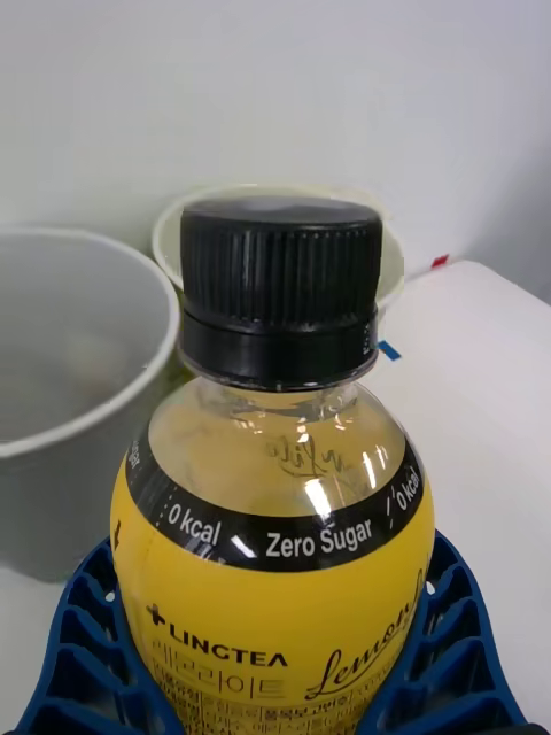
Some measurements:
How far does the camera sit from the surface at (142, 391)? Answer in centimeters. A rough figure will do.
~22cm
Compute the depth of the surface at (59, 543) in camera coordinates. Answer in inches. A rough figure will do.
~12in
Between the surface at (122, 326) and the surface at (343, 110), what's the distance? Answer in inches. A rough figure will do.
~12in
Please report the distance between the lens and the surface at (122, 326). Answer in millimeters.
~377mm
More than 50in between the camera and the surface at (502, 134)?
no
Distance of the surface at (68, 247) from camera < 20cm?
no
